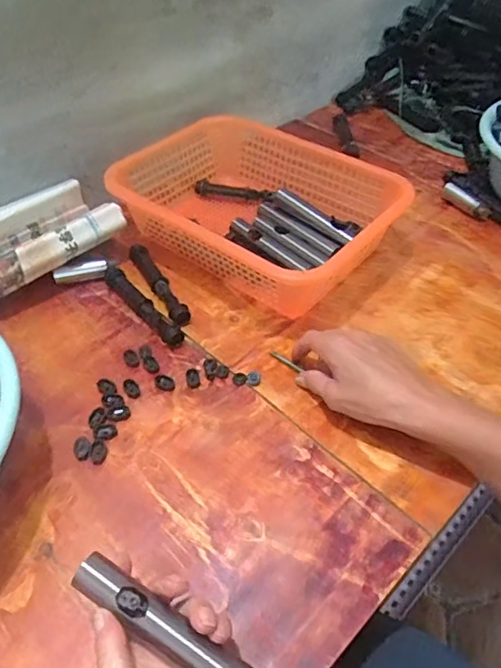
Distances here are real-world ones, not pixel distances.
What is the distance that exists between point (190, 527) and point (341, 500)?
0.13 meters

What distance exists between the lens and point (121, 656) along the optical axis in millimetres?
325

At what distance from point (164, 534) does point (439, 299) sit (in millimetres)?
414

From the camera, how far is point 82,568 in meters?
0.36

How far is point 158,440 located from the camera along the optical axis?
500 millimetres

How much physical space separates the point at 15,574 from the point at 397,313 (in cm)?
46.6

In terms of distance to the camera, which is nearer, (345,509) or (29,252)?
(345,509)

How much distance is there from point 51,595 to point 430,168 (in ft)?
2.57

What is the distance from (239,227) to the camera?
27.46 inches

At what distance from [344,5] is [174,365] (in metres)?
0.73

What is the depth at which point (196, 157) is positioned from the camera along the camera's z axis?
0.76 meters

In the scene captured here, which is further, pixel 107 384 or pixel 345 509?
pixel 107 384

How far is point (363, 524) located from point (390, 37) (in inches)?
36.85

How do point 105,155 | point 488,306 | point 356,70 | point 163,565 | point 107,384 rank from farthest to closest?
point 356,70 → point 105,155 → point 488,306 → point 107,384 → point 163,565

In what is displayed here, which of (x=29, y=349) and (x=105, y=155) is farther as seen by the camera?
(x=105, y=155)

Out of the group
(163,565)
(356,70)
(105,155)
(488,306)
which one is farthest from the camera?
(356,70)

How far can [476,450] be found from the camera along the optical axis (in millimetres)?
440

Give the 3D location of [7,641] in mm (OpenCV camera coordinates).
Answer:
(-177, 224, 383)

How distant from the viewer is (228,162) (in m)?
0.81

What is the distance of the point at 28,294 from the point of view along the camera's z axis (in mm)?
644

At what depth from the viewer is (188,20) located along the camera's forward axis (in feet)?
2.26

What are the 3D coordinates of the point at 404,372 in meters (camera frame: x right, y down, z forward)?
(0.138, 0.034, 0.472)

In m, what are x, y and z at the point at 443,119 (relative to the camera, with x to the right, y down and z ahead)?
(0.328, -0.365, 0.896)
